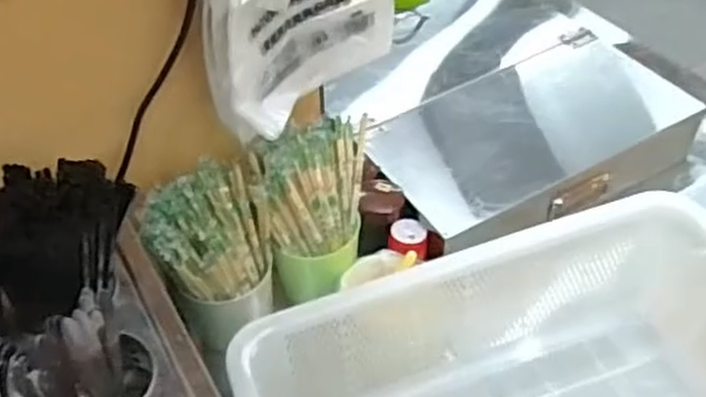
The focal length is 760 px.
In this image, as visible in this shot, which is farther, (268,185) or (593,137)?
(593,137)

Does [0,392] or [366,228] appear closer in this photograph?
[0,392]

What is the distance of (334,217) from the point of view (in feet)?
2.977

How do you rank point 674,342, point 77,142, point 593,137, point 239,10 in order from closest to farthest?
point 239,10
point 77,142
point 674,342
point 593,137

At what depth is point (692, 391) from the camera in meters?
0.889

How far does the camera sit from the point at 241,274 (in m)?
0.839

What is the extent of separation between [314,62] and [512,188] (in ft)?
1.141

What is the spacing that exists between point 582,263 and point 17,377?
636 millimetres

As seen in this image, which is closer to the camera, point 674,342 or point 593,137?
point 674,342

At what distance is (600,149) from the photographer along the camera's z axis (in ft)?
3.666

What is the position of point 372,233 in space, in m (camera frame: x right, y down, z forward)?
(0.023, 0.043, 0.975)

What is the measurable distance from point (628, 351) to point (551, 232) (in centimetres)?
16.8

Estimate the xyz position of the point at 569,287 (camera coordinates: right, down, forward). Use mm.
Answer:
(256, 104, 937)

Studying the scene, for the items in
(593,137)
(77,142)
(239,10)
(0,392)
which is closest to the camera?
(0,392)

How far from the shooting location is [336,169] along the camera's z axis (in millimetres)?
901

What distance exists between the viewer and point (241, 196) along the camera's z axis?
0.876m

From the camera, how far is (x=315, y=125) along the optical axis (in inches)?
35.02

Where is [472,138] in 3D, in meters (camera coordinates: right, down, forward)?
(0.168, -0.088, 1.097)

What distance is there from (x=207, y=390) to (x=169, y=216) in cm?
22.7

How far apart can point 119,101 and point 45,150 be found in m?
0.101

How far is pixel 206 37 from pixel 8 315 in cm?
33.5

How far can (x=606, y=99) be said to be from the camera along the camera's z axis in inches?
45.58

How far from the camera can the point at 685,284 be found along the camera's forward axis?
2.961 ft
